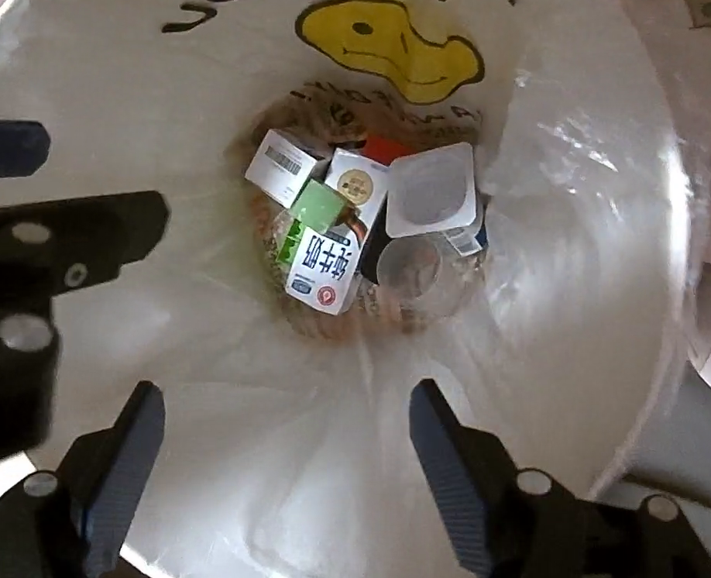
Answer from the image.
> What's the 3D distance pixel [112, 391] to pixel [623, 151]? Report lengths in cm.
21.5 cm.
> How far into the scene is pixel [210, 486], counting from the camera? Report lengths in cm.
18.9 cm.
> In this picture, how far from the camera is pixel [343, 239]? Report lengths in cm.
35.7 cm.
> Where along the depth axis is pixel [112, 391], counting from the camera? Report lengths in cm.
19.3 cm.
